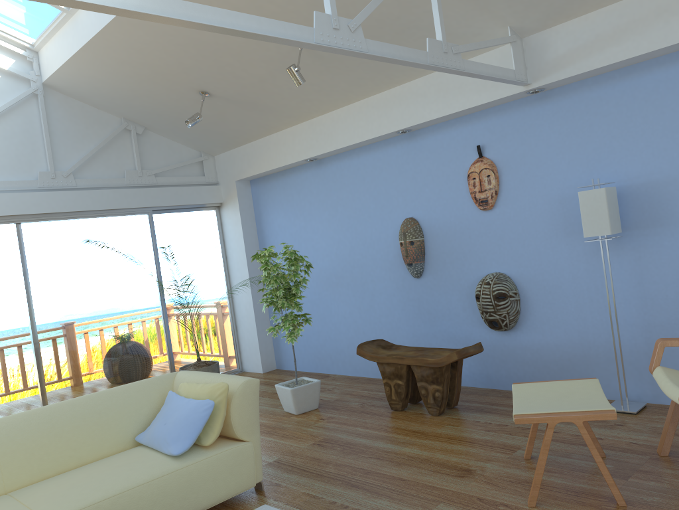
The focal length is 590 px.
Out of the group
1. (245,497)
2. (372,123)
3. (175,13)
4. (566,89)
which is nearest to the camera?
(175,13)

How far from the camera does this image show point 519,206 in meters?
4.41

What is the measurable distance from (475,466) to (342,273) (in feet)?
9.39

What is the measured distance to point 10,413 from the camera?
17.2ft

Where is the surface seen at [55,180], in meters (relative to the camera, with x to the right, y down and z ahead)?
(-2.72, -0.71, 5.63)

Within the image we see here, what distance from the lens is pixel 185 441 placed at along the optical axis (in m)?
3.06

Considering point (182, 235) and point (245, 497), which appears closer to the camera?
point (245, 497)

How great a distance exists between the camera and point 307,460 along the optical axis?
3.73m

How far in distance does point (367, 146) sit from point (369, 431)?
8.52 feet

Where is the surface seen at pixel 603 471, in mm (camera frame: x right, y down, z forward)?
(1179, 968, 2630)

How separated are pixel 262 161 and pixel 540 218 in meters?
3.10

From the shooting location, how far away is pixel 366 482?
3268 millimetres

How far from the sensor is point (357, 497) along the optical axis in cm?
310

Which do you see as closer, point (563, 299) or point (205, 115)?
point (563, 299)

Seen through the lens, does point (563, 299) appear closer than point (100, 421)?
No

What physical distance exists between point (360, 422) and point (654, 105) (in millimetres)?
2913

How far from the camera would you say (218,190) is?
683 centimetres

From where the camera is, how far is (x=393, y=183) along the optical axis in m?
5.26

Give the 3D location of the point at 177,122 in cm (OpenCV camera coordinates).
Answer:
(-168, -137, 610)

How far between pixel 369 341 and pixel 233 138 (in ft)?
9.18

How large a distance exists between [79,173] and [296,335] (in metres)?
2.87

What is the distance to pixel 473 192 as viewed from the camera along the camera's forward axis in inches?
183

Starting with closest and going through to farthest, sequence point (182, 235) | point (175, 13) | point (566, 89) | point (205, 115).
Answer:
point (175, 13) → point (566, 89) → point (205, 115) → point (182, 235)
